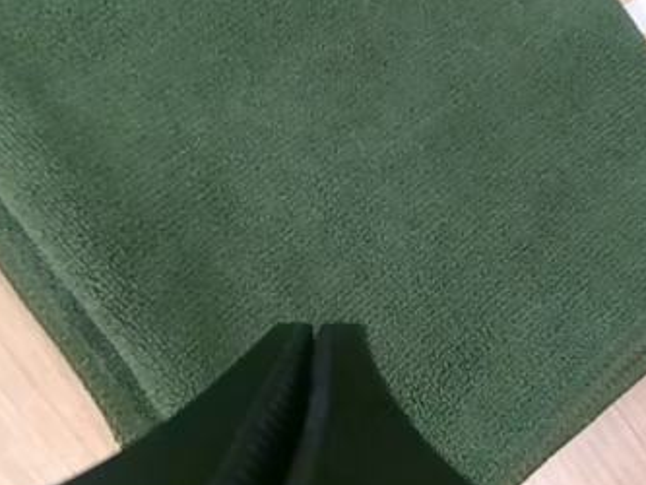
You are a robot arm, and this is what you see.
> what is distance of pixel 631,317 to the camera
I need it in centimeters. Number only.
22.6
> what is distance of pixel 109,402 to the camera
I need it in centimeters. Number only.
21.6
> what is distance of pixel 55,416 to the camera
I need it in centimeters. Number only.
21.6
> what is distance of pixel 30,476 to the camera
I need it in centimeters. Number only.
21.4
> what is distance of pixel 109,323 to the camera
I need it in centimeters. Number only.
21.5
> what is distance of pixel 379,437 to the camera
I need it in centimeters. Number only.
8.3
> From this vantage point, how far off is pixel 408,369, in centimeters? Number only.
22.2
